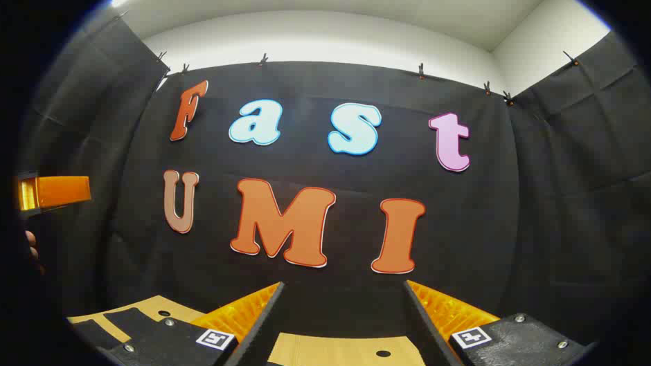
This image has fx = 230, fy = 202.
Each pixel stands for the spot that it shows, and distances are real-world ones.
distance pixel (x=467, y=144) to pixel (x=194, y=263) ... 126.7 cm
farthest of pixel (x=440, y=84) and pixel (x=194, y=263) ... Pixel (x=440, y=84)
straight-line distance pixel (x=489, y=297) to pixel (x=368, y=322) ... 54.7 cm
